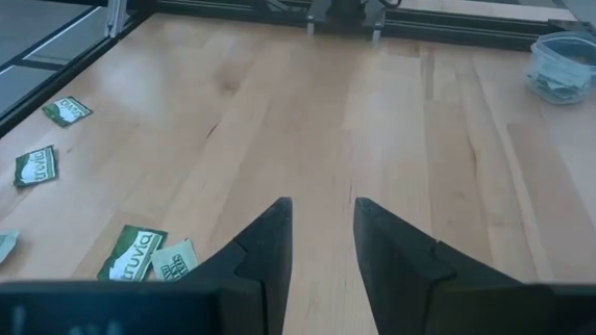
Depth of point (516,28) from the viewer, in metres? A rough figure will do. 0.56
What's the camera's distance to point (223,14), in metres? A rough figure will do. 0.60
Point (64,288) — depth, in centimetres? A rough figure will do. 3
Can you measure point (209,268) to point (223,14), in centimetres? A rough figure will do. 63
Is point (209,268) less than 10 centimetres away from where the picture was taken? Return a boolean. True
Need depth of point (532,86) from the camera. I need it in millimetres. 455
